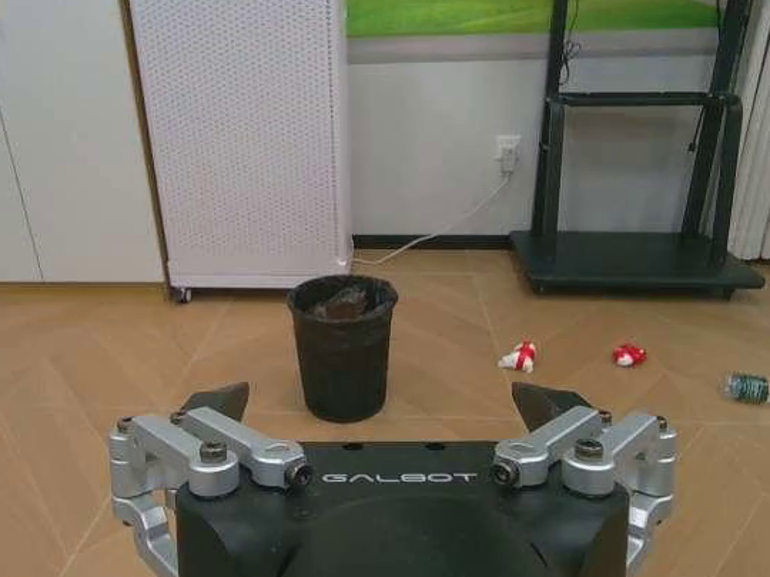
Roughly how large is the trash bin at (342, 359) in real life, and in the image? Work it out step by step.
Real size ≈ 32.6 cm
Opposite edges: (342, 274), (342, 422)
Apparent size = 422 - 274 = 148 px
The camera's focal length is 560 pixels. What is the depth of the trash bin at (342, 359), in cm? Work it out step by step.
Distance from the camera = focal length · real size / apparent size = 560 · 32.6 / 148 = 123.4 cm
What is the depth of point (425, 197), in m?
2.113
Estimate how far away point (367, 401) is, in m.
1.222
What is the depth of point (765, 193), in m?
1.861
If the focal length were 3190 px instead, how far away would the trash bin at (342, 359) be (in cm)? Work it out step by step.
Distance from the camera = focal length · real size / apparent size = 3190 · 32.6 / 148 = 702.7 cm
